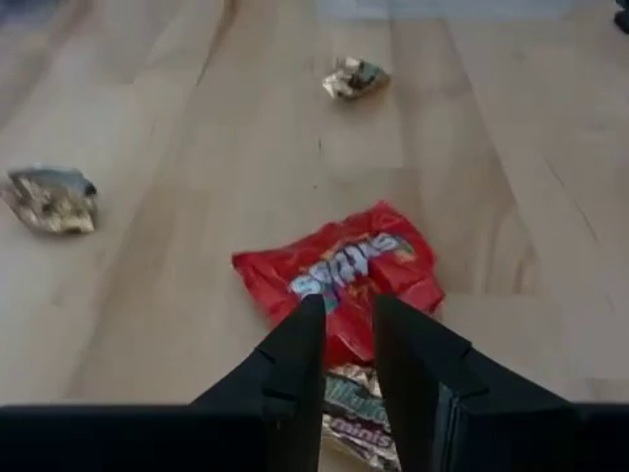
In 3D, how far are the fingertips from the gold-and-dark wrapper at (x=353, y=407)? Distance is 1.6 in.
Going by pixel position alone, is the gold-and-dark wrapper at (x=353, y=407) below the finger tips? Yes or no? Yes.
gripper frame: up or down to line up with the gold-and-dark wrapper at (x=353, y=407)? Move the gripper down.
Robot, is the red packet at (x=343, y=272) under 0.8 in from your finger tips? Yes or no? No
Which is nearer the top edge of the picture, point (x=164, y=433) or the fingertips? The fingertips are closer to the top edge than point (x=164, y=433).
